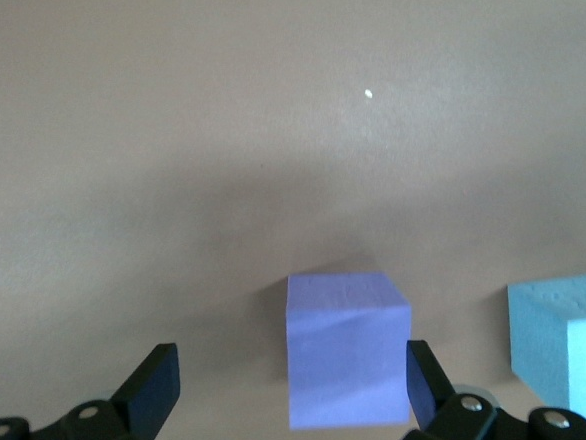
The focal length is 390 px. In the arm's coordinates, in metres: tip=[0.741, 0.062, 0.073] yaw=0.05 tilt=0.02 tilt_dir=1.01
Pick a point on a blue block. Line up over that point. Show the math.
Blue block: pixel (348, 320)
Going straight down, the gripper lands at: (294, 330)
Error right in the picture ≈ 0.025 m
Error up in the picture ≈ 0.004 m
Picture right, in the arm's axes = (cos(yaw), sin(yaw)) = (cos(0.05), sin(0.05)) = (0.999, 0.050)
Picture up, in the arm's axes = (-sin(yaw), cos(yaw)) = (-0.050, 0.999)
Move = error right × picture right + error up × picture up = 0.025 × (0.999, 0.050) + 0.004 × (-0.050, 0.999) = (0.025, 0.005) m
New position = tip + move = (0.741, 0.062) + (0.025, 0.005) = (0.766, 0.067) m
Length of the move = √(0.025² + 0.005²) = 0.025 m
Lined up before the move (within 0.02 m)? 0.025 ≥ 0.02, so no
